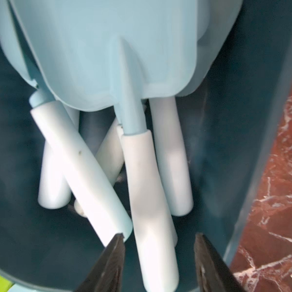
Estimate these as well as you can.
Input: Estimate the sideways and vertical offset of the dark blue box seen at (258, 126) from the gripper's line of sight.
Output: right by 4.6 cm and up by 6.2 cm
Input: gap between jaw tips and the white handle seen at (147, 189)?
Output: around 2.8 cm
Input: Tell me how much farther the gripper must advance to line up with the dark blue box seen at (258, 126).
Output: around 1.0 cm
